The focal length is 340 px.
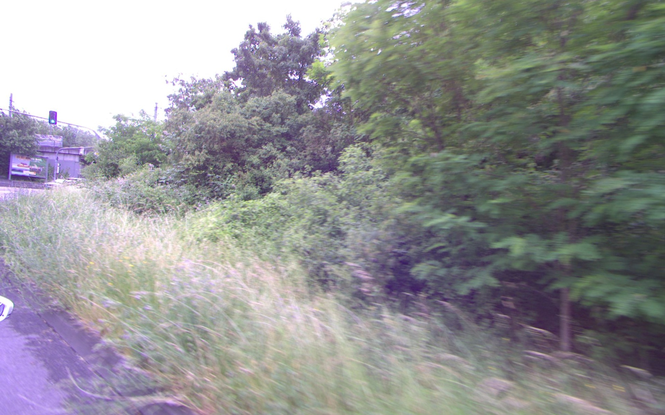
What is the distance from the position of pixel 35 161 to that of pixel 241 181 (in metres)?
50.7

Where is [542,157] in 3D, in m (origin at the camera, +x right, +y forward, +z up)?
(1.70, 2.78, 0.46)

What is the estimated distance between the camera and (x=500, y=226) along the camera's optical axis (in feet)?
12.7

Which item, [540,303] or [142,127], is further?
[142,127]

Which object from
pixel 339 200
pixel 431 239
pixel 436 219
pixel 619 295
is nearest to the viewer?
pixel 619 295

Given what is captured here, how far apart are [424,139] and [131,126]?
2683 centimetres

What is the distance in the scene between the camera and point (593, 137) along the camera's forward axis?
2.48 metres

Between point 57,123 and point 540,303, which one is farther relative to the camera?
point 57,123

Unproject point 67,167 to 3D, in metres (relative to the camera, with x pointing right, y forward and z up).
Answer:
(-40.38, 51.72, 7.13)

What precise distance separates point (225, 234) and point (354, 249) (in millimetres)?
3211

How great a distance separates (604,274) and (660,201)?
0.93 m

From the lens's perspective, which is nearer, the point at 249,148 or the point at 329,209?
the point at 329,209

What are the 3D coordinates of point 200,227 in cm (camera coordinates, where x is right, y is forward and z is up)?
(-263, 675, -21)

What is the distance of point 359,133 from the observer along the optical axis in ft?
15.9

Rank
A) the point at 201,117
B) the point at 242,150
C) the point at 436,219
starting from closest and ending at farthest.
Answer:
1. the point at 436,219
2. the point at 201,117
3. the point at 242,150

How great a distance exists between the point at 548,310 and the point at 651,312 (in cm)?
223

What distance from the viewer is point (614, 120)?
2.18 m

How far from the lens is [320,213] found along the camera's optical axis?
5.95 m

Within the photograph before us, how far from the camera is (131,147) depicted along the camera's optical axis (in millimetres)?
24837

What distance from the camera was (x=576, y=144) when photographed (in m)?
2.60

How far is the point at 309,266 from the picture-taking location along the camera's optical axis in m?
5.09

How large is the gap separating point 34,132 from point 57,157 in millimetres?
4612

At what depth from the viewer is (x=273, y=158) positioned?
12.7m
